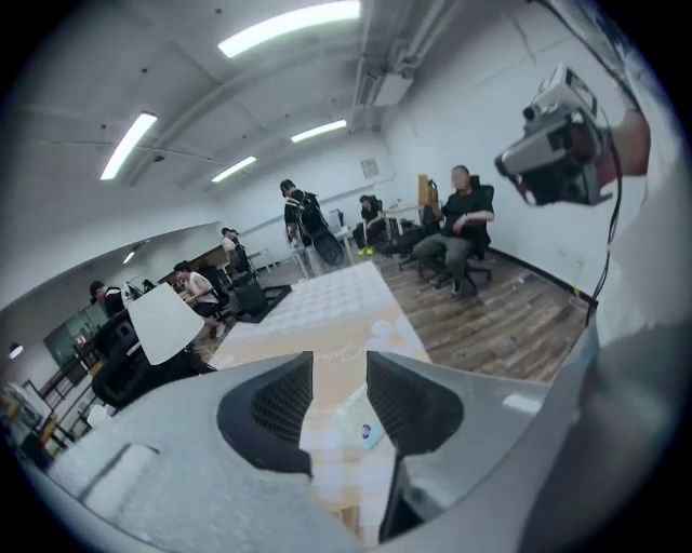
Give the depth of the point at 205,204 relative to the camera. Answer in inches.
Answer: 148.4 in
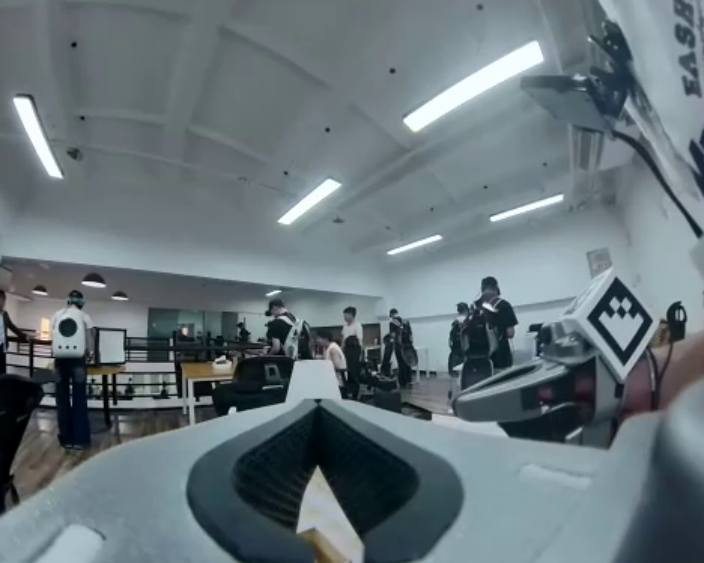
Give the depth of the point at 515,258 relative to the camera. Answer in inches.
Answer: 172.0 in
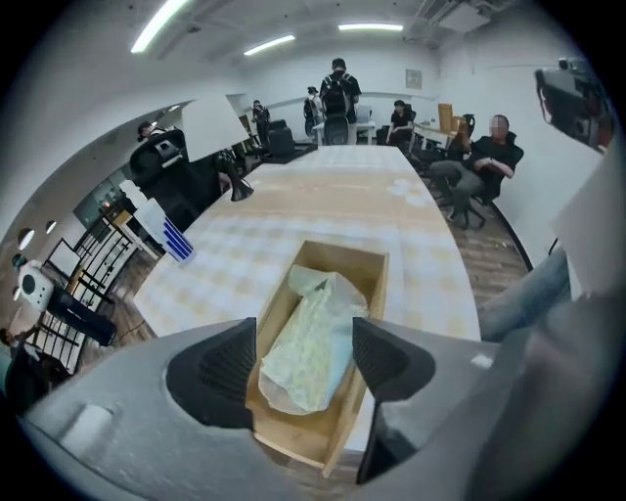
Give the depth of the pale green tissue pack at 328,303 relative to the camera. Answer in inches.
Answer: 6.0 in
